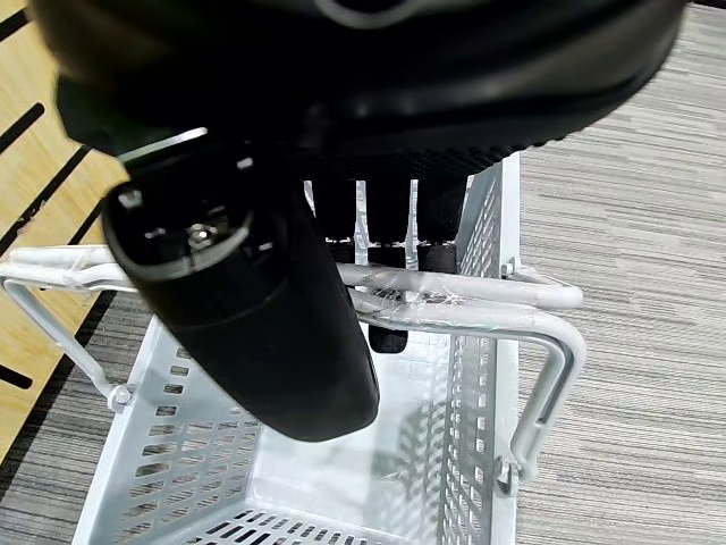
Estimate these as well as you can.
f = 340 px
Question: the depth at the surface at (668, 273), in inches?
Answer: 31.1

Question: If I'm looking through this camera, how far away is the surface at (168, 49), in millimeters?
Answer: 41

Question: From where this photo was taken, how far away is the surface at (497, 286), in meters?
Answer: 0.095

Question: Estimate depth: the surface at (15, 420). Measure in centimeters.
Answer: 48.1

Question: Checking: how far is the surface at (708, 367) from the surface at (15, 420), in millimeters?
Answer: 1186

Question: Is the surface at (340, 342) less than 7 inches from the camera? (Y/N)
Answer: Y.

